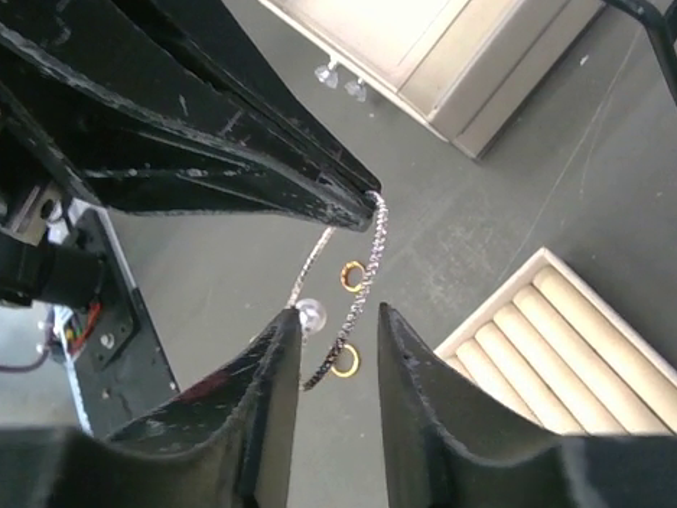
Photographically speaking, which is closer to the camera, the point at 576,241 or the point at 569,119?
the point at 576,241

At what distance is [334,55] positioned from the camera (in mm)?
390

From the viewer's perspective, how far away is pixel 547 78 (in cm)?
35.7

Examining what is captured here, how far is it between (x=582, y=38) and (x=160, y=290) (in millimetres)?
421

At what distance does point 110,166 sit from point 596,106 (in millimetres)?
291

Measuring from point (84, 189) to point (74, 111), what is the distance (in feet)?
0.093

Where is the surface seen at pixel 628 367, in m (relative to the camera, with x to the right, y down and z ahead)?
(0.144, 0.056, 0.275)

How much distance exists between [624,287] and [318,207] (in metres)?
0.214

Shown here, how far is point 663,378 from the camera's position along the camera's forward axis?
0.264m

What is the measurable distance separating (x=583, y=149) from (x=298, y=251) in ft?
0.737

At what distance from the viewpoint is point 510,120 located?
1.203 ft

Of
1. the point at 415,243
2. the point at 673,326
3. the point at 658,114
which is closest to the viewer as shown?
the point at 673,326

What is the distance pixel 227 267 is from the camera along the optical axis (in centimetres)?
50.2

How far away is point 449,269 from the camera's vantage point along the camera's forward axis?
0.368 metres

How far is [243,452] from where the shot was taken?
6.9cm

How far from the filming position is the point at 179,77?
0.401 feet

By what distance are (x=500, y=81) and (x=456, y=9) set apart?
2.47 inches

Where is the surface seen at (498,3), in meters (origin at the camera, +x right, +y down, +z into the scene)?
(0.098, -0.153, 0.339)

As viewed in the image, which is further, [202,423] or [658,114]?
[658,114]

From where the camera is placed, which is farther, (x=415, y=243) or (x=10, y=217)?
(x=415, y=243)

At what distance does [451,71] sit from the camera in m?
0.320

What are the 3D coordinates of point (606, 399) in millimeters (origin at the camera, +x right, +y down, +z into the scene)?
(134, 72, 278)

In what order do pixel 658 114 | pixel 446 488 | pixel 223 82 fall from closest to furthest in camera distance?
pixel 446 488 → pixel 223 82 → pixel 658 114
